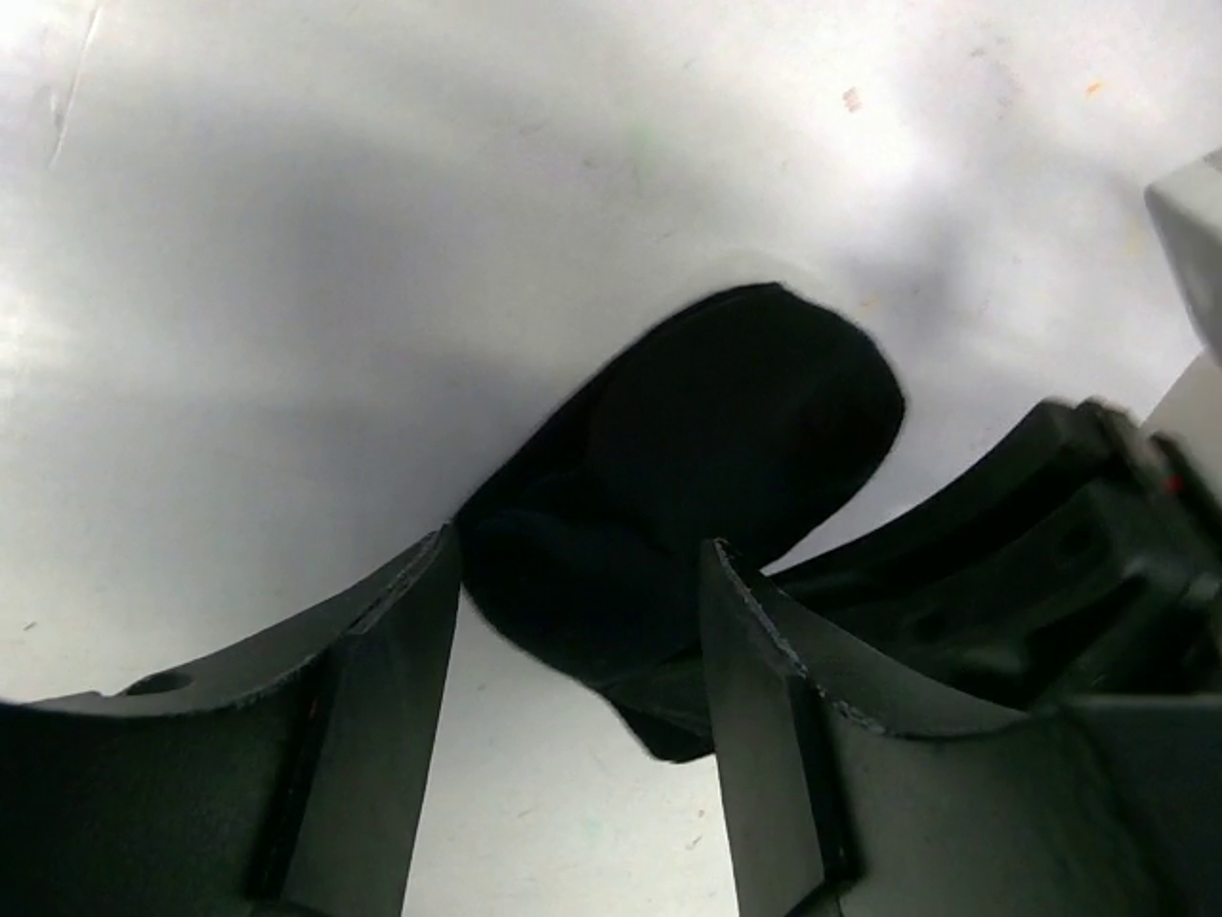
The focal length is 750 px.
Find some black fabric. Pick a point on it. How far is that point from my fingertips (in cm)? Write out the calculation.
Where the fingertips would meet: pixel (578, 552), depth ~ 14.9 cm
Black fabric: pixel (753, 411), depth ~ 20.2 cm
Forward = object depth - fingertip depth = 20.2 - 14.9 = 5.3 cm
Right of the fingertips ~ 4.5 cm
Down from the fingertips ~ -3.2 cm
Distance = sqrt(forward**2 + right**2 + down**2) = sqrt(5.3**2 + 4.5**2 + (-3.2)**2) = 7.7 cm
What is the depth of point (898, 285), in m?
0.223
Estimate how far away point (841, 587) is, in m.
0.175
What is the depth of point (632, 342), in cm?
18.3
